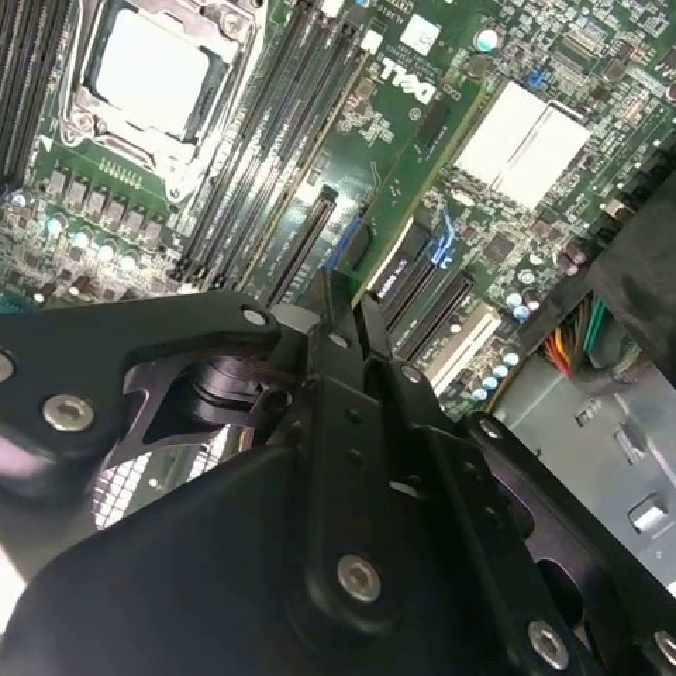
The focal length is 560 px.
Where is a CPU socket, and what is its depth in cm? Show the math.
Location: (165, 69)
Edges: (87, 48), (230, 111)
Apparent span = sqrt((230 - 87)**2 + (111 - 48)**2) = 156 px
Physical span ~ 6.8 cm
Depth = focal length * physical span / apparent span = 560 * 6.8 / 156 = 24.4 cm
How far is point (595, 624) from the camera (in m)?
0.091
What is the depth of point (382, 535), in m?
0.073
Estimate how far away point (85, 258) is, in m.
0.301
